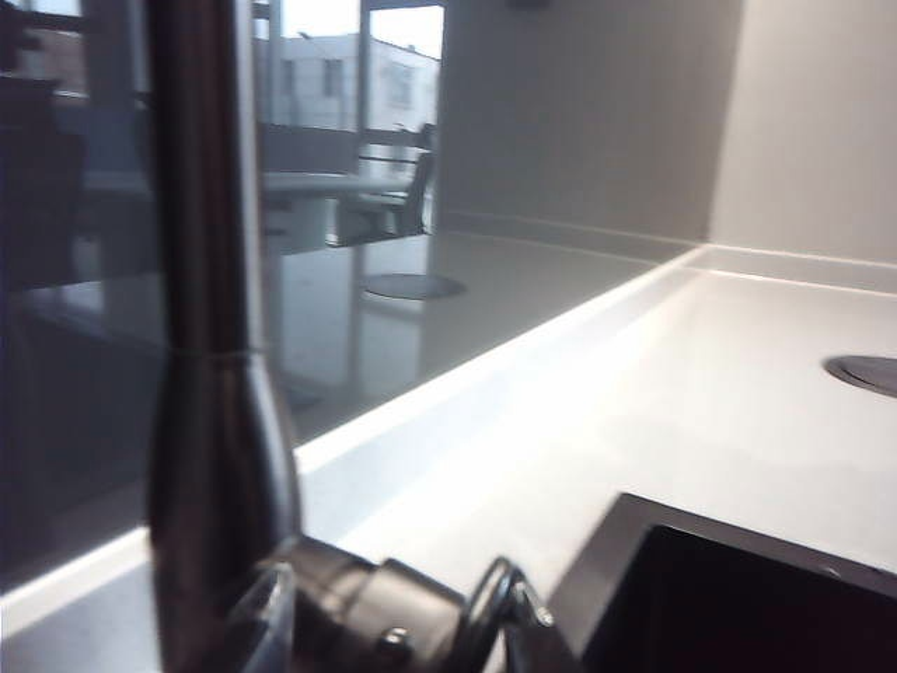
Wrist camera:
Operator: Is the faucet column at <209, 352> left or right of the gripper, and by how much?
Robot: left 53 mm
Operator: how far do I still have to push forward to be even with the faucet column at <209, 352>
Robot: 71 mm
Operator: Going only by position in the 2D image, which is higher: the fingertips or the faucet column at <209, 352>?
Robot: the faucet column at <209, 352>
